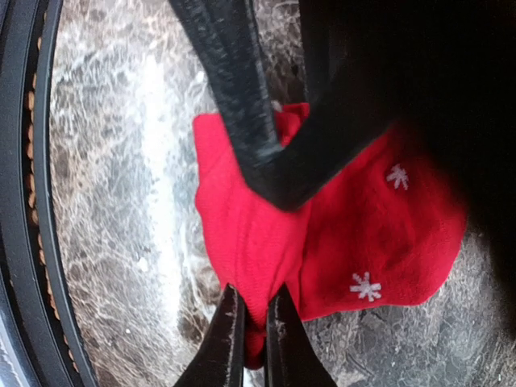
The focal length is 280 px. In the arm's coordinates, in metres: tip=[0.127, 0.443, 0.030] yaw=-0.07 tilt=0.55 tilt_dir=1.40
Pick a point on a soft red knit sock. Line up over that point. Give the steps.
Soft red knit sock: pixel (375, 239)
Where the gripper would land: (253, 292)
Error right in the image ≈ 0.043 m
Error up in the image ≈ 0.014 m
Image right, in the arm's axes = (cos(yaw), sin(yaw)) = (cos(-0.07), sin(-0.07)) = (0.998, -0.070)
Image up, in the arm's axes = (-sin(yaw), cos(yaw)) = (0.070, 0.998)
Move = error right * image right + error up * image up = 0.043 * (0.998, -0.070) + 0.014 * (0.070, 0.998) = (0.044, 0.011) m
Goal = tip + move = (0.127, 0.443) + (0.044, 0.011) = (0.171, 0.454) m
Length of the move = sqrt(0.044^2 + 0.011^2) = 0.045 m
Lined up before the move (within 0.02 m)? 0.045 >= 0.02, so no
